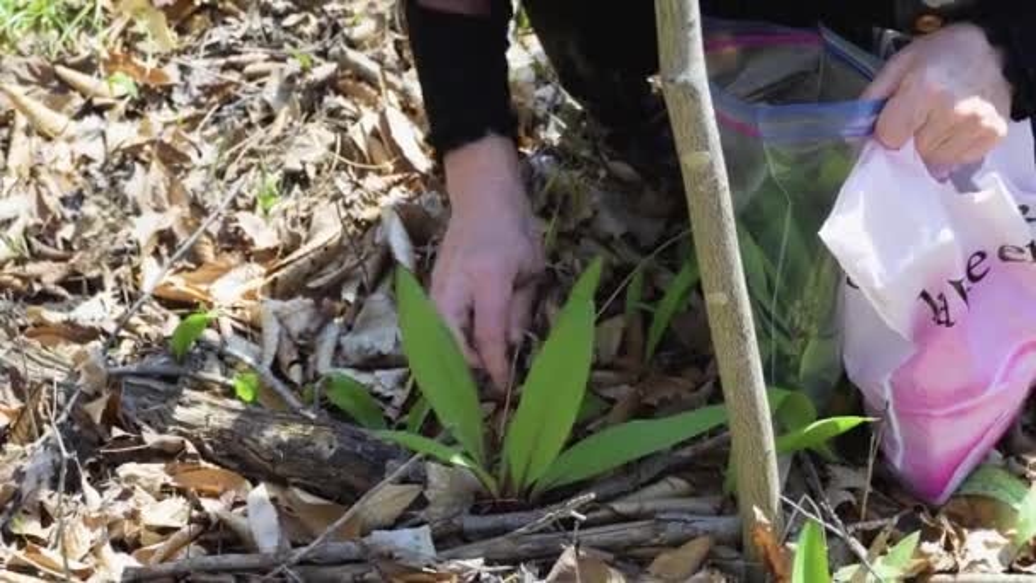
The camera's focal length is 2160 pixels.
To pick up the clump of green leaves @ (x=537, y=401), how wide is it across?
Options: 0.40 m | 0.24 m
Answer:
0.24 m
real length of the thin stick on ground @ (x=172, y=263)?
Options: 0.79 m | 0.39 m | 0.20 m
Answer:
0.20 m
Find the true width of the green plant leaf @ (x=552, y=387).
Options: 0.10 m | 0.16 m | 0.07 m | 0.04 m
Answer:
0.04 m
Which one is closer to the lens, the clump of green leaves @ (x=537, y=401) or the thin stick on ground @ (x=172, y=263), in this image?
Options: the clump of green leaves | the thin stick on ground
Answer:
the clump of green leaves
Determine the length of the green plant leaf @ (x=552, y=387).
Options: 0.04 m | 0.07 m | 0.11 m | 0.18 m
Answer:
0.18 m
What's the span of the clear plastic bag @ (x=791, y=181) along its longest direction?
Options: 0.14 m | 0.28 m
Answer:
0.28 m
